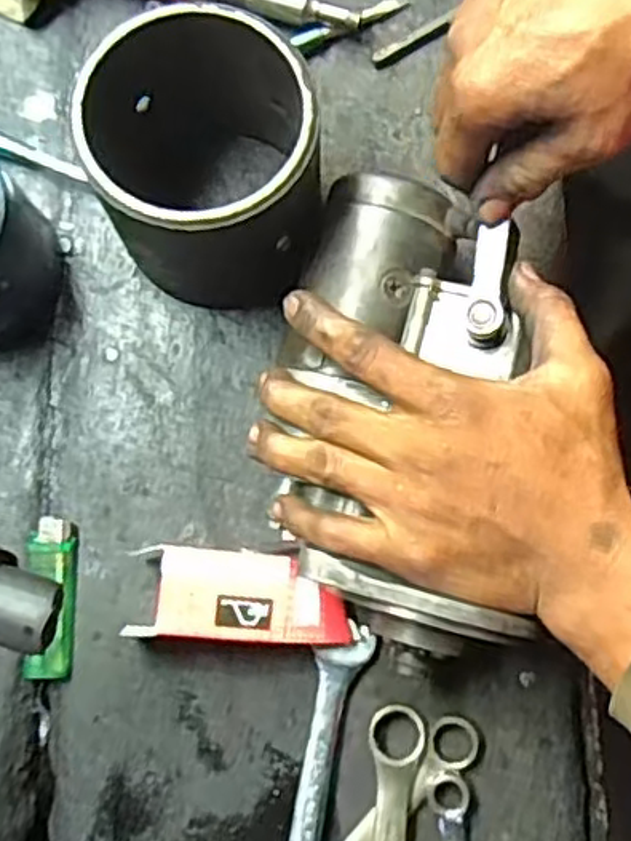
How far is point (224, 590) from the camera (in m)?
0.433
